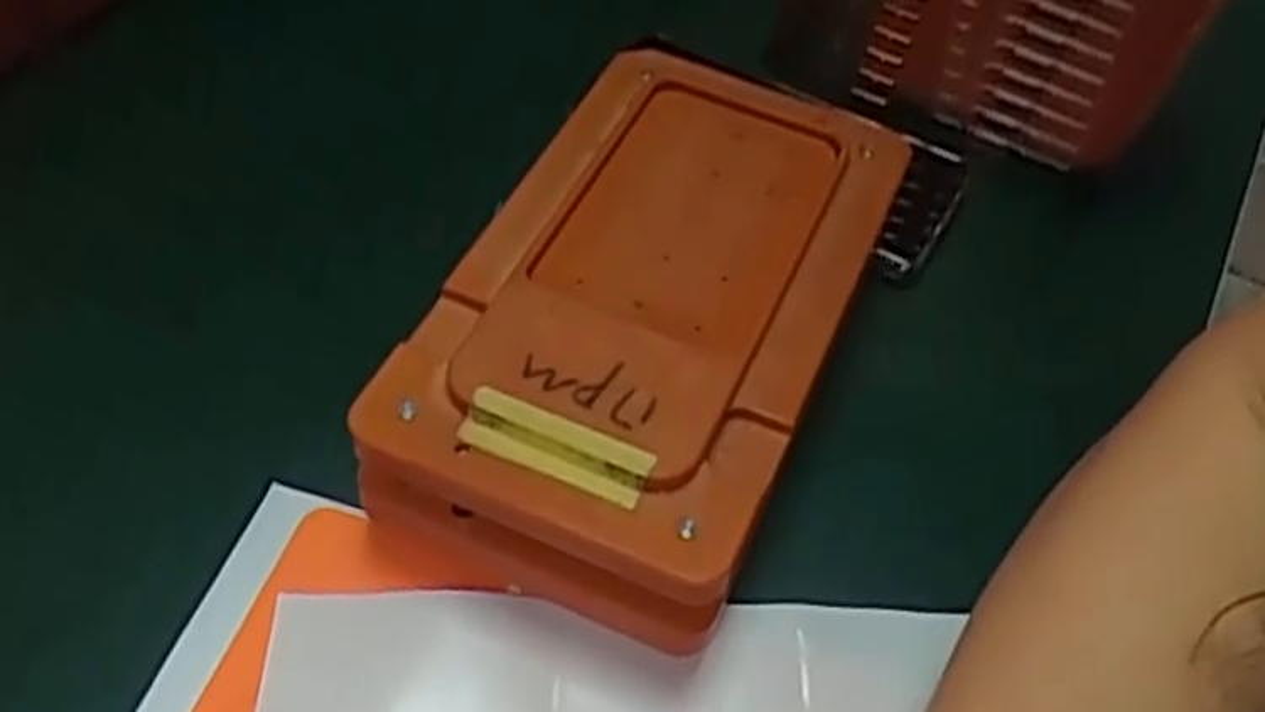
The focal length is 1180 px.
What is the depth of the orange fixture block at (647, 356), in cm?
39.4
